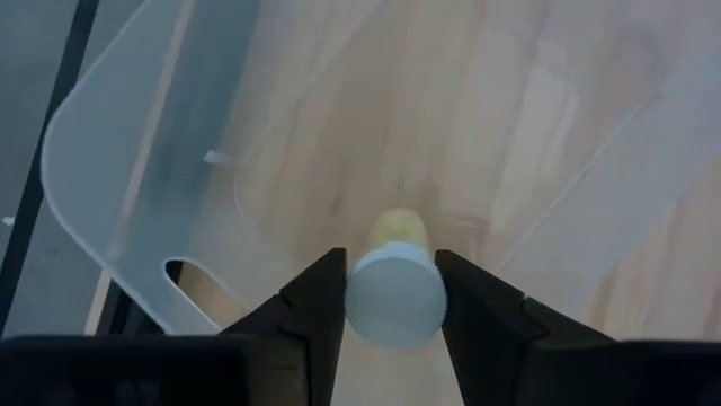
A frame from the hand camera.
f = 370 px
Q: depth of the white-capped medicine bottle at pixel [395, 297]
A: 8.6 cm
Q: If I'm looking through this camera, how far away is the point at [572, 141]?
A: 14.5 cm
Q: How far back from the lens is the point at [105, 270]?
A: 15.0 cm
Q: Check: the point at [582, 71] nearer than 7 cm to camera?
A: nope
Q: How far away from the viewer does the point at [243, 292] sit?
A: 15.6 cm
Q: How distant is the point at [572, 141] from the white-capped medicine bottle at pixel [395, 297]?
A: 10.7 cm
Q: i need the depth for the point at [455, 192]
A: 14.9 cm
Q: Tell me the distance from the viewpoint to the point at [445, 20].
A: 15.2 cm
